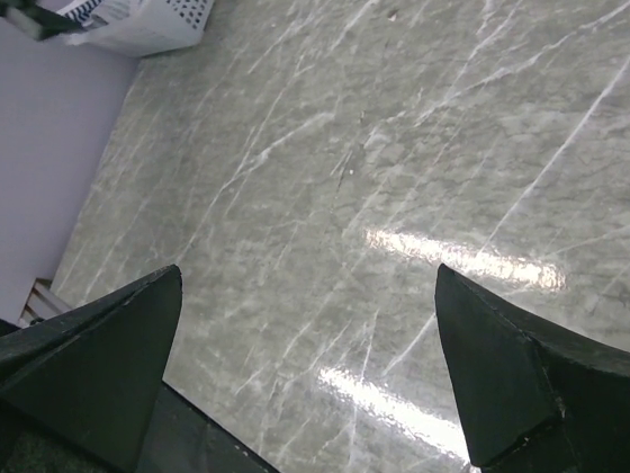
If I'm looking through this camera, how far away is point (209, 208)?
505 mm
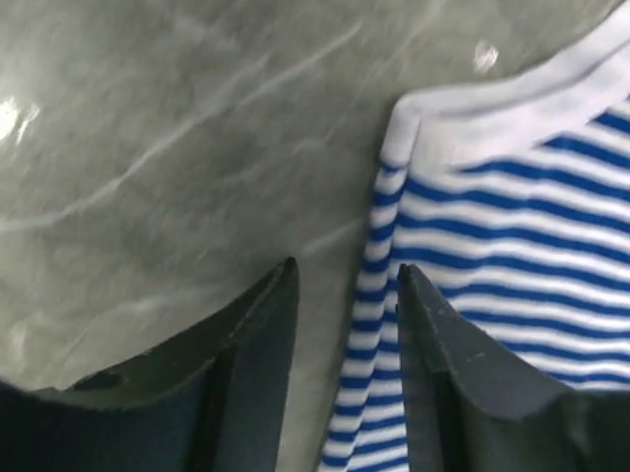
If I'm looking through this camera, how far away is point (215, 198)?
139 mm
